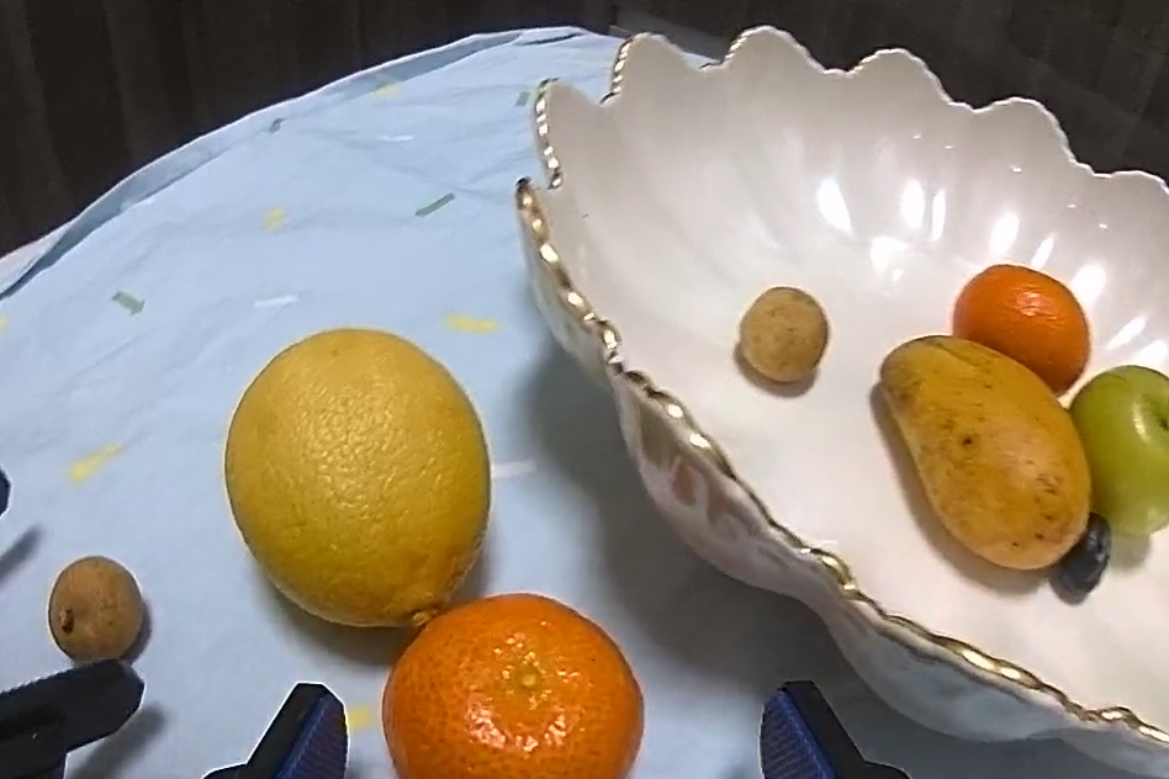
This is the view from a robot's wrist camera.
**Question:** Which direction, left or right as seen in the image, should the small brown fruit located at <96, 614> be nudged to get it closer to the lemon located at <356, 470>?
**Answer:** Right.

**Question:** From the camera's view, does putting your hand on the left side of the small brown fruit located at <96, 614> and pushing move the small brown fruit located at <96, 614> toward the lemon located at <356, 470>?
**Answer:** Yes.

